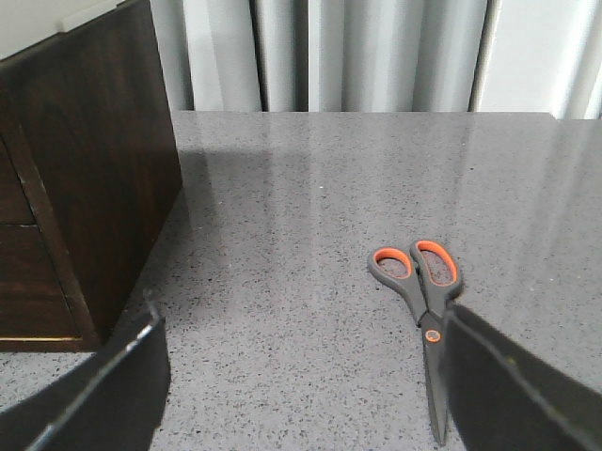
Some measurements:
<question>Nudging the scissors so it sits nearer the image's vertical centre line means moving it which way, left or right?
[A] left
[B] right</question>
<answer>[A]</answer>
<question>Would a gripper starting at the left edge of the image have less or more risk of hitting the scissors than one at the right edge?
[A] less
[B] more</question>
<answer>[A]</answer>
